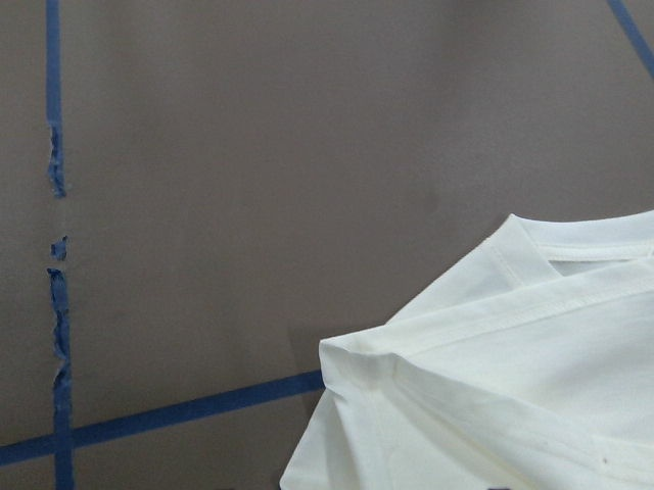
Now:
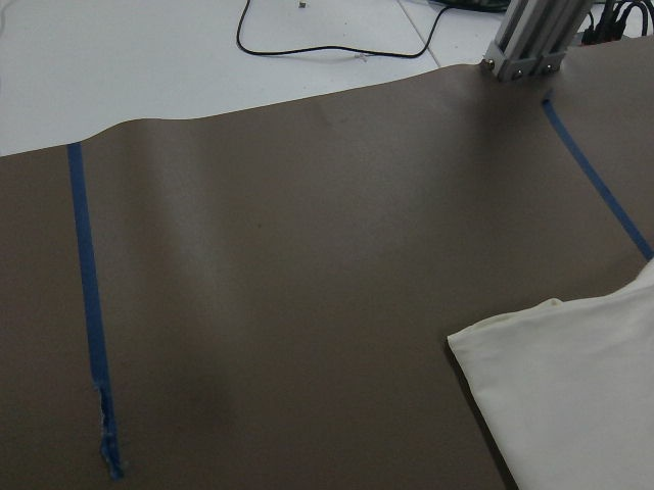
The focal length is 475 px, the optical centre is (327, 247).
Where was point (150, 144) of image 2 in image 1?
out of view
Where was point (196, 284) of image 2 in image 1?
[149, 47]
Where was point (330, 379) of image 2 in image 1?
[264, 132]
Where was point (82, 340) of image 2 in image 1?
[41, 88]
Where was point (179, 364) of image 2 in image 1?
[124, 112]
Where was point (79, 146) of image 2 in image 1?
out of view
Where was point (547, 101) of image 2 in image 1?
out of view
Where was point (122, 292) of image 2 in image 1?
[80, 52]
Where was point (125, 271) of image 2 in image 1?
[85, 34]
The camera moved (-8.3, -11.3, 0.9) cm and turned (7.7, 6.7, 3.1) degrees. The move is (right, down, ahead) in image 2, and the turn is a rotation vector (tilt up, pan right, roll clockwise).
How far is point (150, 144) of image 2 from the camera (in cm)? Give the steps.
Same point in image 1: out of view, so can't triangulate
Depth by eye ≈ 38.0 cm
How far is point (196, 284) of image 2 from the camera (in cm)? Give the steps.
Same point in image 1: (149, 47)
Lens distortion: small
Corrected for the turn = (149, 47) rotated by (-7.7, -6.7, -3.1) degrees = (83, 122)
Shift in y = 122 - 284 = -162 px
Pixels from centre = 122 - 247 = -125 px
Depth = (focal length · move down - pixels from centre · move ahead) / shift = (475 · (-11.3) - (-125) · 0.9) / (-162) = (-5367.5 - (-112.5)) / (-162) = -5255 / (-162) = 32.4 cm
